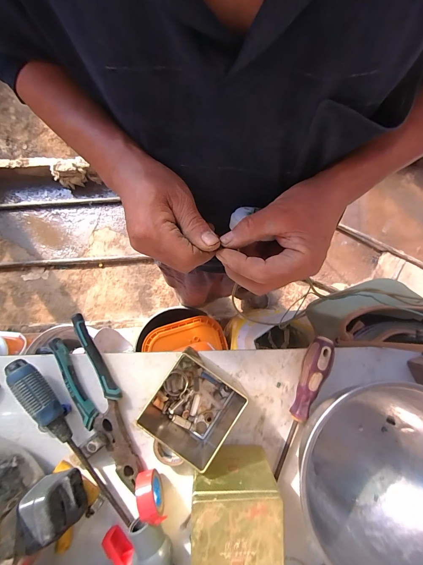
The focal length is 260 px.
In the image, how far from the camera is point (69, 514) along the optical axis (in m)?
0.272

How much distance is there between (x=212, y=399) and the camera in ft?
1.109

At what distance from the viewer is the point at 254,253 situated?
0.886ft

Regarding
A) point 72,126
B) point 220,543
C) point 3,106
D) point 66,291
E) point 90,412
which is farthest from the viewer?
point 3,106

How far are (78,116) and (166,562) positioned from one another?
0.492 metres

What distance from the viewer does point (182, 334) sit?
2.498 ft

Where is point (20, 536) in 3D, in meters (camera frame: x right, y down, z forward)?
(-0.179, 0.236, 0.245)

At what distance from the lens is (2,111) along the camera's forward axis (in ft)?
5.987

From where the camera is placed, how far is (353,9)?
150 mm

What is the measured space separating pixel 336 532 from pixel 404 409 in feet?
0.523

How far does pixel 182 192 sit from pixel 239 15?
0.124m

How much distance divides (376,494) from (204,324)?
519 millimetres

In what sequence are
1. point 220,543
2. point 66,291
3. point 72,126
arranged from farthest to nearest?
point 66,291 > point 72,126 > point 220,543

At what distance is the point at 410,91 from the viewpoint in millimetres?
223

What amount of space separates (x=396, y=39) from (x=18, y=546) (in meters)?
0.503

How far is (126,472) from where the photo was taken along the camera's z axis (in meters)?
0.317

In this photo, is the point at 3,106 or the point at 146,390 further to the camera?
the point at 3,106

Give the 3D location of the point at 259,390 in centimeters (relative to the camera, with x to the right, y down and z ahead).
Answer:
(6.3, 14.0, 34.4)

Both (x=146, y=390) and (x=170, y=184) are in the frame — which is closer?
(x=170, y=184)

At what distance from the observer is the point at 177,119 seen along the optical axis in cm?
22.8

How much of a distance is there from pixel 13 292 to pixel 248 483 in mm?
1588

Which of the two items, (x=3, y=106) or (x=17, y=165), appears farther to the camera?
(x=3, y=106)

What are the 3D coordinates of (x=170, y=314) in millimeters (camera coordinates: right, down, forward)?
(-124, 98, 799)
